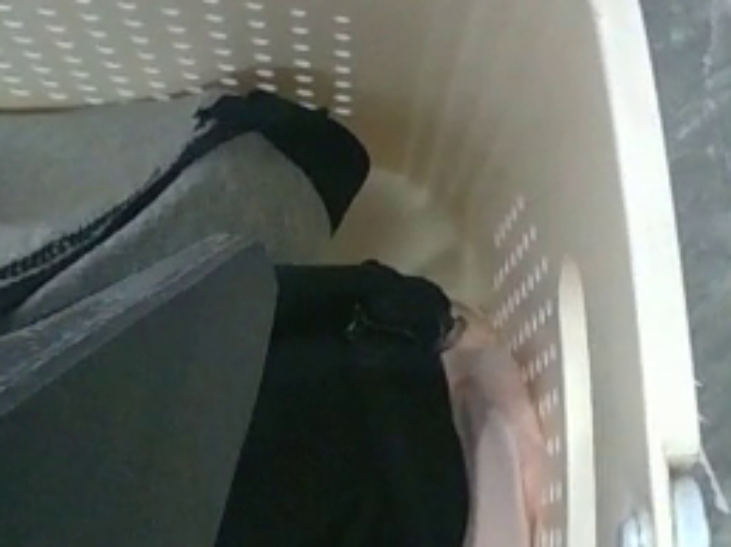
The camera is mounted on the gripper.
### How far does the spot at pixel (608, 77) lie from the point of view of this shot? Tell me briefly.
In camera coordinates, the spot at pixel (608, 77) has a depth of 8.6 in.

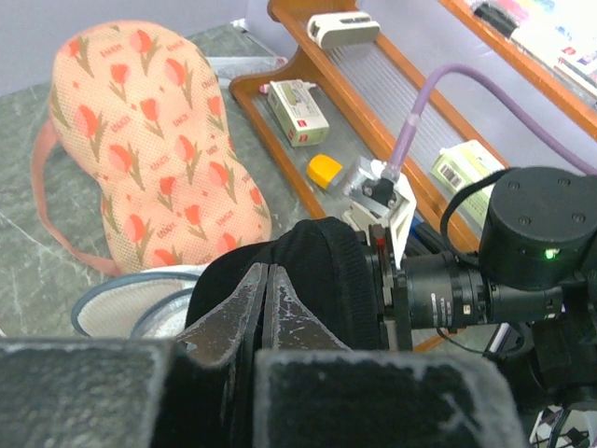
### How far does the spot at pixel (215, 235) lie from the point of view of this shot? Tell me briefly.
In camera coordinates, the spot at pixel (215, 235) has a depth of 17.8 in.

